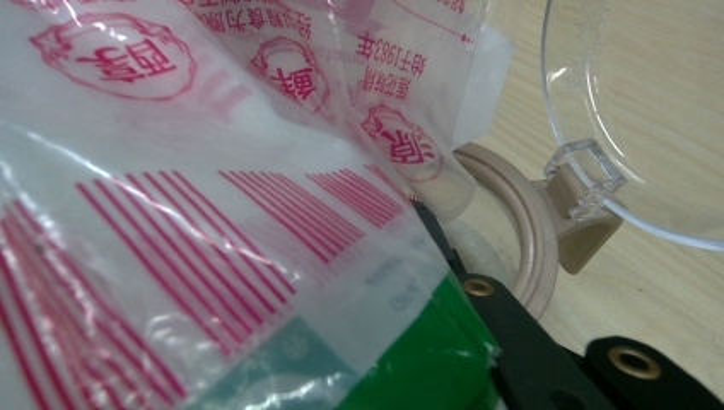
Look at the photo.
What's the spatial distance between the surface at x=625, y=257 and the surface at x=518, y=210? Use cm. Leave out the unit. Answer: 11.9
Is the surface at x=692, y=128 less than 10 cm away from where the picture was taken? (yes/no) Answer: No.
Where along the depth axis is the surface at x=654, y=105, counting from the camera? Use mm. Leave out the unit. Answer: 234
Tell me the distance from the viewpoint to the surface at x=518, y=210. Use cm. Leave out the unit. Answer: 11.5
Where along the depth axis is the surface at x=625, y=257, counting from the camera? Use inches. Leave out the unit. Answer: 7.5
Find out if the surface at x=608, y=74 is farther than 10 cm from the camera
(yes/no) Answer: Yes.
